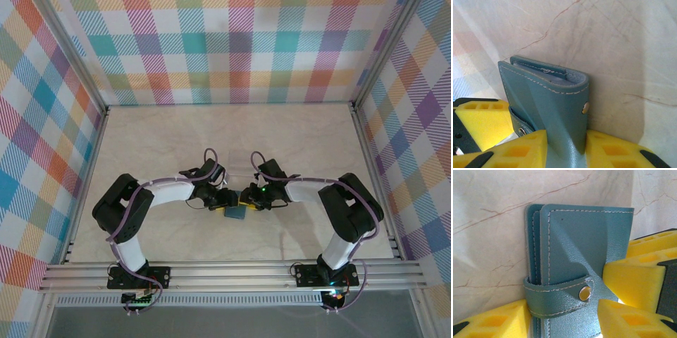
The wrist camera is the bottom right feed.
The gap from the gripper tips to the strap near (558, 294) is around 2 cm.
